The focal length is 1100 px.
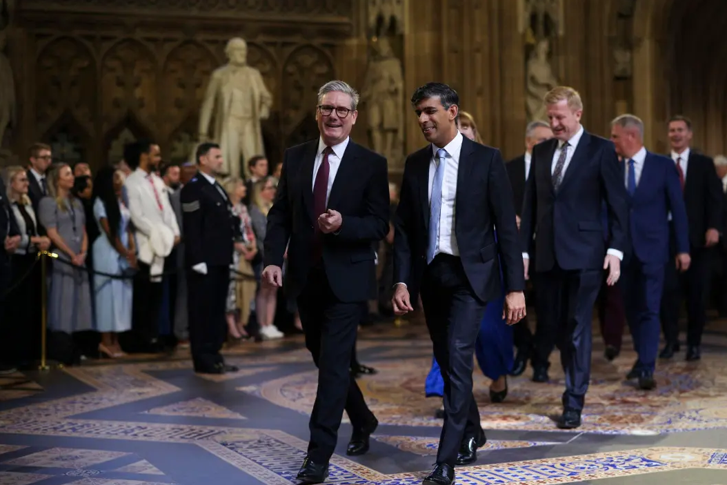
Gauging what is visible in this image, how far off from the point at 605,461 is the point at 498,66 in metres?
11.4

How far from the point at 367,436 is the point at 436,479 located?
3.24 feet

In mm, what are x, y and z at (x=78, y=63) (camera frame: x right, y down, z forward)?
(-4582, -2881, 17624)

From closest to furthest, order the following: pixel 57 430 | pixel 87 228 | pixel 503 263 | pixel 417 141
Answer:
pixel 503 263 < pixel 57 430 < pixel 87 228 < pixel 417 141

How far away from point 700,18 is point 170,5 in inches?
469

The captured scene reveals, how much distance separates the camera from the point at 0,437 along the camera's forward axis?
6205mm

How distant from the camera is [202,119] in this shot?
47.6 feet

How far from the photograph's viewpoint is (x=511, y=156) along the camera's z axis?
1598cm

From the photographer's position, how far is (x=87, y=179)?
10.3 meters

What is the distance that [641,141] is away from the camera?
8.08 meters

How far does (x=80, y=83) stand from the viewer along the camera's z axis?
57.8 ft

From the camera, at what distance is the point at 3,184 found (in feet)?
29.5

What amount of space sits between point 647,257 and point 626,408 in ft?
4.61

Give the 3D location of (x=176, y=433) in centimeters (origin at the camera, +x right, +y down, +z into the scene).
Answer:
(-107, 110, 629)

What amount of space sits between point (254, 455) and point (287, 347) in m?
5.02

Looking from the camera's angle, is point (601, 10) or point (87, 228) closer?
point (87, 228)

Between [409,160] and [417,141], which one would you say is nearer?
[409,160]

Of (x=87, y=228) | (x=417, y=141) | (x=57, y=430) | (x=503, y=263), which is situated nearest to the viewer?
(x=503, y=263)

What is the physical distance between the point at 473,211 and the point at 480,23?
37.3ft

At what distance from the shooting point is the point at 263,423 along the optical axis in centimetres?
659

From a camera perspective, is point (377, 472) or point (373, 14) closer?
point (377, 472)

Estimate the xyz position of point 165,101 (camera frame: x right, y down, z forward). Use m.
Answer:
(-3.23, -2.30, 17.91)

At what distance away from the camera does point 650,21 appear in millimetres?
16977
